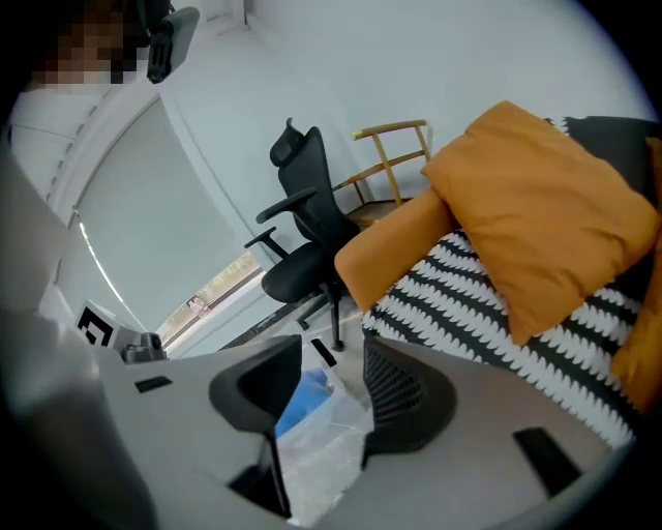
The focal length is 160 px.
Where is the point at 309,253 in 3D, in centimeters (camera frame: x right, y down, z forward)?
(-10.7, -4.8, 83.0)

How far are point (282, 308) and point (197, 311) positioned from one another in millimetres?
877

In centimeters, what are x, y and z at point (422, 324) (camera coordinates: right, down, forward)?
(18.8, 12.7, 27.9)

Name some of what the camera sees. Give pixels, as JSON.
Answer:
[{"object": "bin", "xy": [323, 440]}]

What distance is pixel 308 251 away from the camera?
88.1 centimetres

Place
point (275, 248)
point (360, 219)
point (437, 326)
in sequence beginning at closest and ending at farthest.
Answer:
1. point (437, 326)
2. point (360, 219)
3. point (275, 248)

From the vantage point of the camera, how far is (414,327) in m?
0.288

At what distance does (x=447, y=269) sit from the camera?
33.6 centimetres

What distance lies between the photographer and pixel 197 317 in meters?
1.280

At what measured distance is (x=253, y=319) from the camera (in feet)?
4.041

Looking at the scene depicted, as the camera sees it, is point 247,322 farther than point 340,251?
Yes

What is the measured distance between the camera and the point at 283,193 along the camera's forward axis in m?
1.043

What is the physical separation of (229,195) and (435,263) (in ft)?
4.073

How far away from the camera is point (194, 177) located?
3.060ft

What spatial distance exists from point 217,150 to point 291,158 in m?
0.582

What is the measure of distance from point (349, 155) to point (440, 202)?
910mm

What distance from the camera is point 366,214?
89.0 centimetres

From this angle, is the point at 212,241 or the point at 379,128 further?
the point at 212,241
